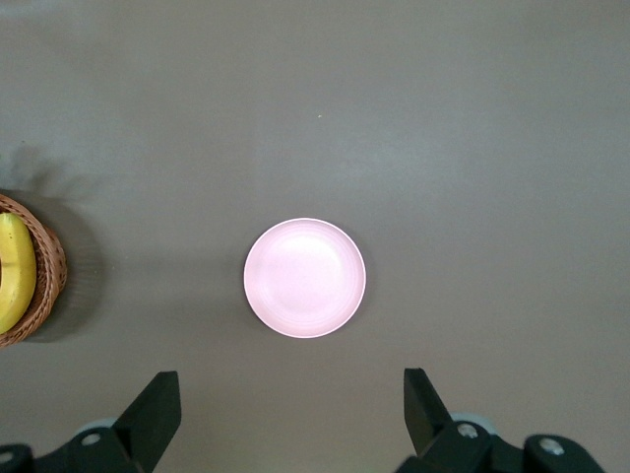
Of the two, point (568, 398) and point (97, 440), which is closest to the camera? point (97, 440)
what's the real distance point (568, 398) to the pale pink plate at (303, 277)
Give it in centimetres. 51.7
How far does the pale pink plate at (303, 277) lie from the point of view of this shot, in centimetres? 63.5
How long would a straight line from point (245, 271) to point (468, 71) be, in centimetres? 48.5
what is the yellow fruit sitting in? it's in a brown woven basket.
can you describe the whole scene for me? it's a view down onto a mostly empty grey surface with a round, pale pink plate near the middle. a woven basket with a banana in it is partly cut off at the left edge. two black gripper fingers poke in from the bottom.
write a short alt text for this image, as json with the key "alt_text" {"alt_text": "a pale pink plate on a plain grey surface, with a banana in a wicker basket at the left edge and two black gripper fingers at the bottom"}
